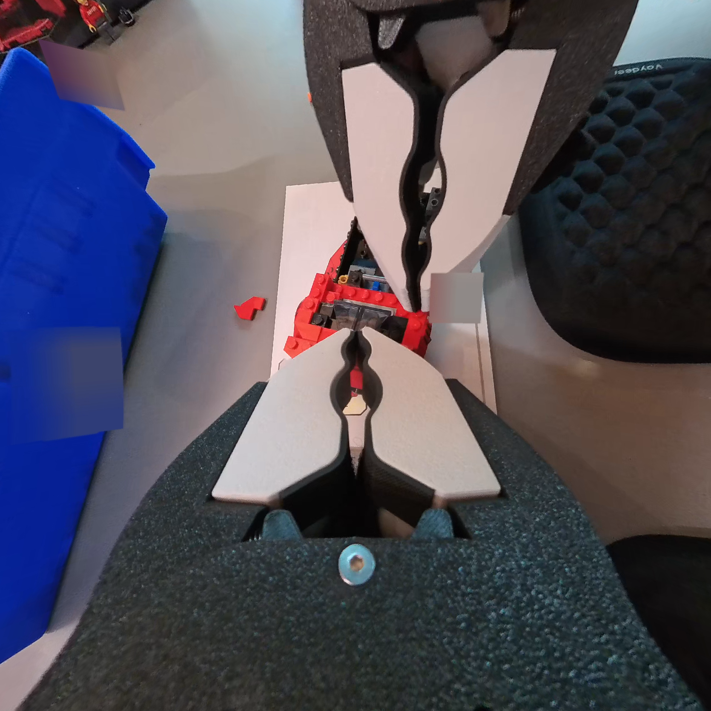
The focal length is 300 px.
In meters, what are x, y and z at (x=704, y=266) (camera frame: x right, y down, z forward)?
(0.162, -0.042, 0.141)

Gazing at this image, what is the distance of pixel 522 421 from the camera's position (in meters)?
0.153

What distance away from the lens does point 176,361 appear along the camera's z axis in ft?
0.657

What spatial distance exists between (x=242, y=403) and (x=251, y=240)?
0.167m

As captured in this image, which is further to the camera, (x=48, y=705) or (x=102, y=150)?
(x=102, y=150)

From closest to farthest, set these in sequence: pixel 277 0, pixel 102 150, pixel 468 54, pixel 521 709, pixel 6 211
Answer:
pixel 521 709
pixel 468 54
pixel 6 211
pixel 102 150
pixel 277 0

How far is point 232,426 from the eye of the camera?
0.081 meters

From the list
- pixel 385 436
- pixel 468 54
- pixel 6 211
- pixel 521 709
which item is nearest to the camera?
pixel 521 709

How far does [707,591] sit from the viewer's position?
0.111 metres

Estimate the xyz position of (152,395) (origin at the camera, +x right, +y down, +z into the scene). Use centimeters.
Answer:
(-13.1, 2.6, 19.6)

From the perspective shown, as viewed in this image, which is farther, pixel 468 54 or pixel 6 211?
pixel 6 211

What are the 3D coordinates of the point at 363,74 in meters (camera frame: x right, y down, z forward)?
(0.002, -0.091, 0.098)

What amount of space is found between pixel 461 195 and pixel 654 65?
190 mm

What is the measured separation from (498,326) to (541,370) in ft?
0.104

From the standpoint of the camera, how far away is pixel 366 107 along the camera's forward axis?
103mm

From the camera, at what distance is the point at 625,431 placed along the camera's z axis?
5.67 inches

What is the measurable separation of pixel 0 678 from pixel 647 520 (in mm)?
333

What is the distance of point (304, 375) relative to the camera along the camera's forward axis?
98 mm

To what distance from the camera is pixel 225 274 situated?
8.39 inches

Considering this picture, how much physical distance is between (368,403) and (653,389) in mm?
145

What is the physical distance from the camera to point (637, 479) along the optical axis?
0.452 feet

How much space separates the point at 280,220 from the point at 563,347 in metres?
0.197

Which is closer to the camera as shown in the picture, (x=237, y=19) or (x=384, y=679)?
(x=384, y=679)
